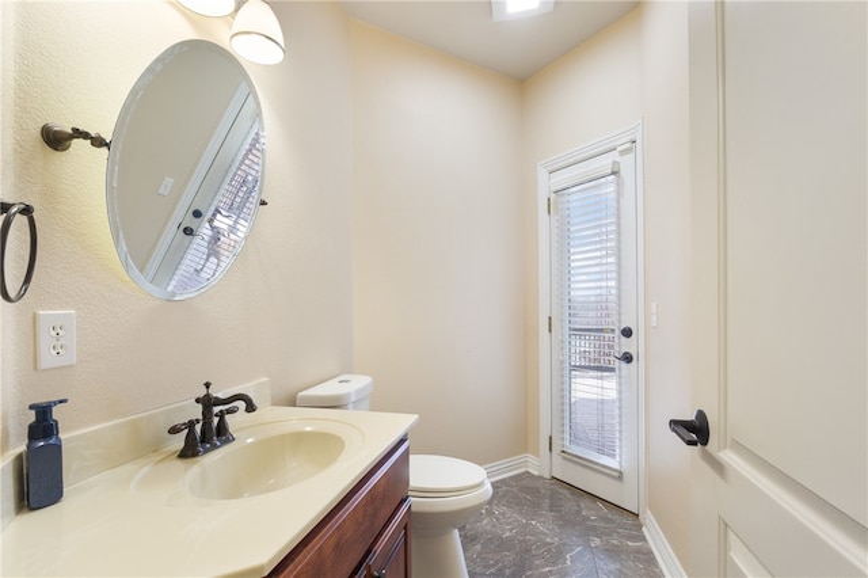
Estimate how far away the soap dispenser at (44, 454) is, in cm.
70.3
